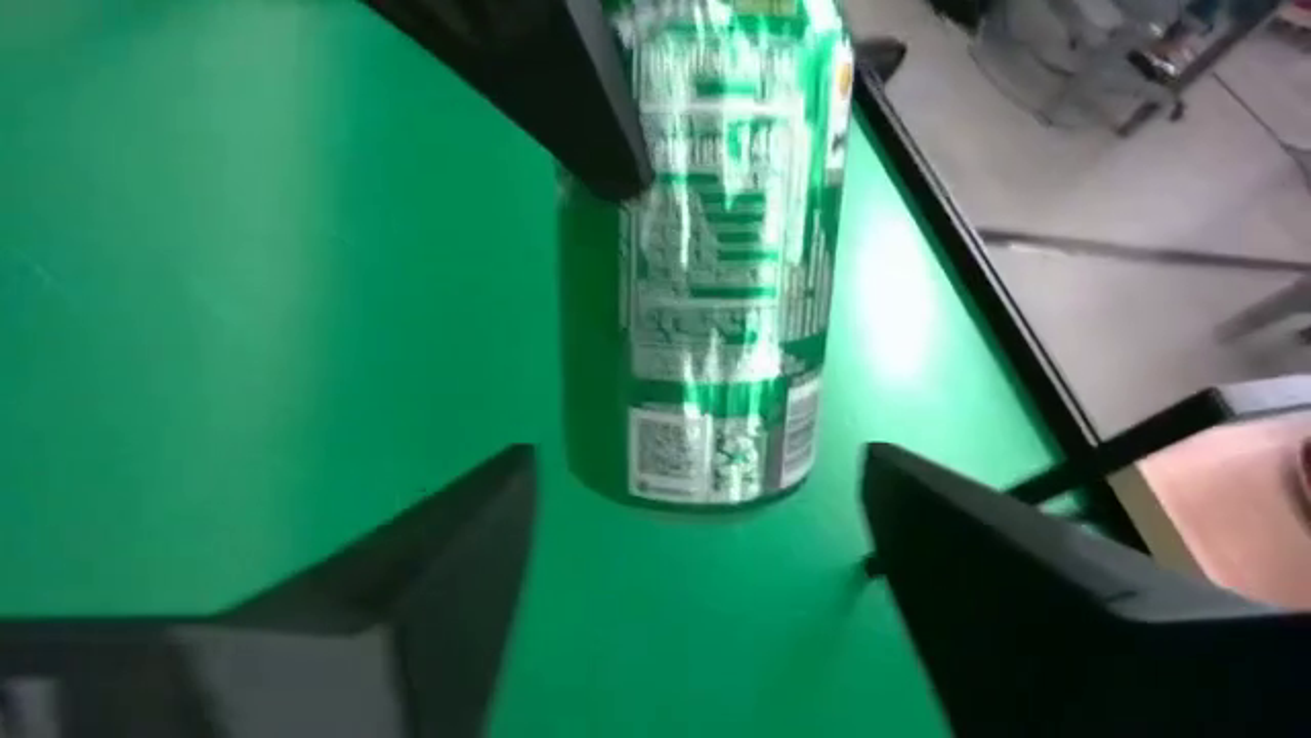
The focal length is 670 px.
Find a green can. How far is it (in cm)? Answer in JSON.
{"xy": [722, 242], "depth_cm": 13.1}
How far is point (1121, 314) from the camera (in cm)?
217.0
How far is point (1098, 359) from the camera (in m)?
1.978
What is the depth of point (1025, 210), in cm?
232.8
